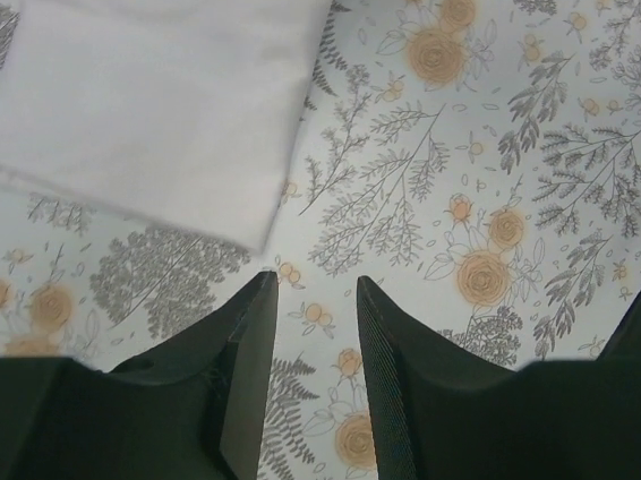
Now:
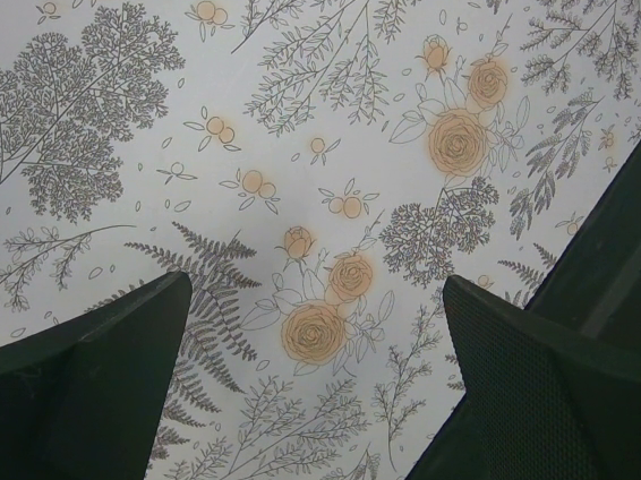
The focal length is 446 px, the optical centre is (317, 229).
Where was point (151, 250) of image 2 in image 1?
hidden
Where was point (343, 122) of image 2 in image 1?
[386, 264]
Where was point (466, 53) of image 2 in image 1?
[485, 206]
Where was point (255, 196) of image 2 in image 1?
[315, 324]
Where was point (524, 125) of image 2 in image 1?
[541, 261]
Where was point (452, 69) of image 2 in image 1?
[475, 219]
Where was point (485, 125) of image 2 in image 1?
[506, 262]
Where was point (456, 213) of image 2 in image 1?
[485, 337]
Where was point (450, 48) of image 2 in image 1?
[472, 202]
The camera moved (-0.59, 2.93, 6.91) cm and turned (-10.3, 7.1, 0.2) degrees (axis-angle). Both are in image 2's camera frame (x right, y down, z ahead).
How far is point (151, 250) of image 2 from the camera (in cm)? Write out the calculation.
Same point in image 1: hidden, so can't triangulate
Depth ~ 24.6 cm
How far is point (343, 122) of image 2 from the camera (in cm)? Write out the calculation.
Same point in image 1: (386, 264)
Lens distortion: small
Without the rotation = (386, 264) rotated by (10.3, -7.1, -0.2) degrees = (330, 183)
Disparity in y = 183 - 122 = 61 px
Pixels from centre = 183 - 229 = -46 px
Depth = (focal length * move down - pixels from centre * move ahead) / disparity = (446 * 2.93 - (-46) * 6.91) / 61 = (1306.78 - (-317.86)) / 61 = 1624.64 / 61 = 26.6 cm
